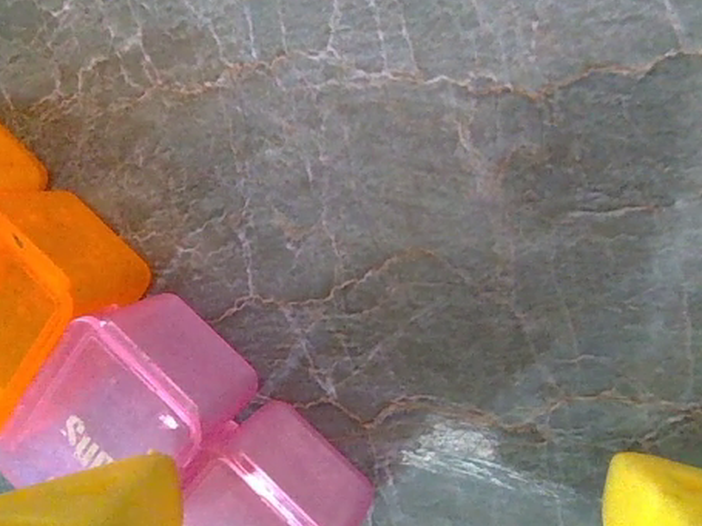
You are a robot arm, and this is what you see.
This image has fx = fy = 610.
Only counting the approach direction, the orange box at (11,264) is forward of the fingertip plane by 0.7 in.
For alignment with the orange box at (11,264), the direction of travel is left.
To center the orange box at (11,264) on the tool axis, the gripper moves 2.4 in to the left and 1.1 in up.
